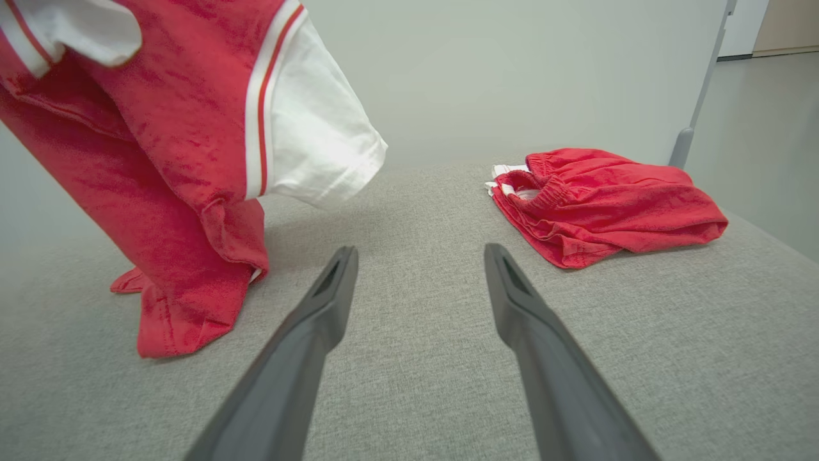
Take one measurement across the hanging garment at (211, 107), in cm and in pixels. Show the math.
Actual size: about 18.6 cm
Edges: (68, 193), (322, 42)
Size in pixels = sqrt((322 - 68)^2 + (193 - 42)^2) = 295 px
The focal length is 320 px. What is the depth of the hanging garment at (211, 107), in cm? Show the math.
Depth = focal length * actual size / size in pixels = 320 * 18.6 / 295 = 20.2 cm
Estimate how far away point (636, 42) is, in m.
0.672
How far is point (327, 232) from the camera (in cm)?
32.8
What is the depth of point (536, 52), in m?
0.663
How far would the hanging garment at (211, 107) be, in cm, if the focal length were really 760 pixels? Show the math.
Depth = focal length * actual size / size in pixels = 760 * 18.6 / 295 = 47.9 cm
